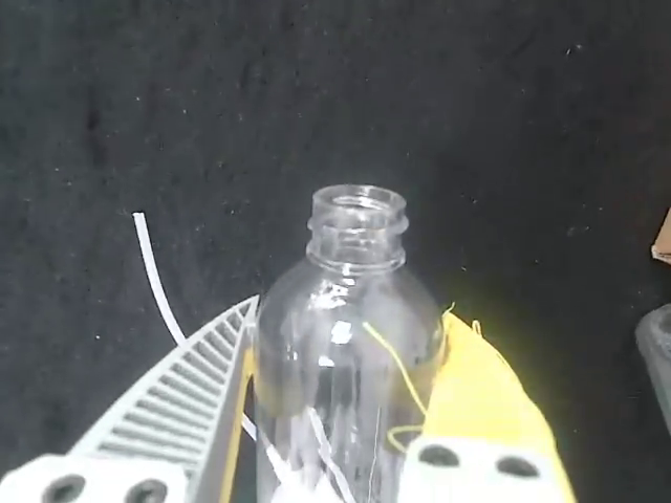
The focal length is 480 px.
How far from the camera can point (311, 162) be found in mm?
165

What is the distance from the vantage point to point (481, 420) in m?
0.089

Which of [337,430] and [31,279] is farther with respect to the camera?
[31,279]

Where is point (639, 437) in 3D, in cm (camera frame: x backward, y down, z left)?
(-17.5, 7.1, -11.6)

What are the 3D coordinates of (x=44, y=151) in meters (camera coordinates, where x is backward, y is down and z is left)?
(-0.162, -0.032, 0.094)

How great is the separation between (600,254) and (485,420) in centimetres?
11.0

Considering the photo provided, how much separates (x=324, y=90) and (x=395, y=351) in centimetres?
9.9

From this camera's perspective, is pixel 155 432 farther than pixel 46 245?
No

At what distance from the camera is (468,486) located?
0.235ft

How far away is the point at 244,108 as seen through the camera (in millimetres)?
163

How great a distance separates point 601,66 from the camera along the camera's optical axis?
0.542 feet

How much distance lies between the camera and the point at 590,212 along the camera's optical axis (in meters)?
0.169

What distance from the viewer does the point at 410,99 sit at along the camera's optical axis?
16.4 cm

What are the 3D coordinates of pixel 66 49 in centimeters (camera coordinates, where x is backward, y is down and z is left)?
(-15.9, -6.5, 8.6)

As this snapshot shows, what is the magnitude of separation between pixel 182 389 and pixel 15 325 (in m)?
0.107

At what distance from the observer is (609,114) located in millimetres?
166

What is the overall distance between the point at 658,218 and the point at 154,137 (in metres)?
0.179

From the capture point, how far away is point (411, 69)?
0.163 meters

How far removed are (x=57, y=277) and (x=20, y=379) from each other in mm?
39

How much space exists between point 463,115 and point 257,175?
0.243 feet
